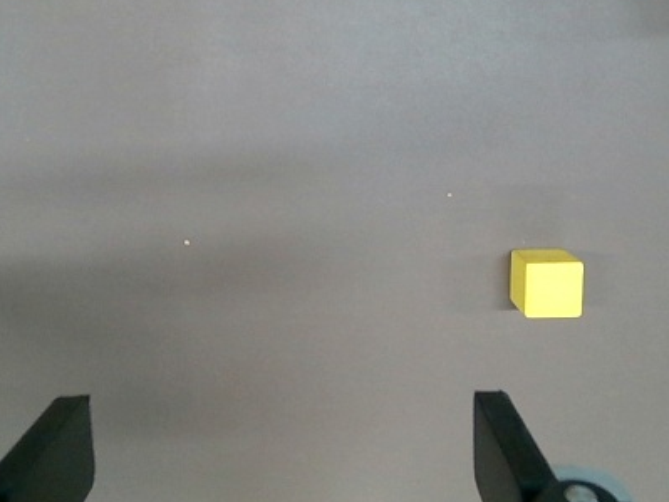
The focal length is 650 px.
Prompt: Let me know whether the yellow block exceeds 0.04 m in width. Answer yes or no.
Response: Yes

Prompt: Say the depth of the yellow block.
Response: 0.559 m, roughly.

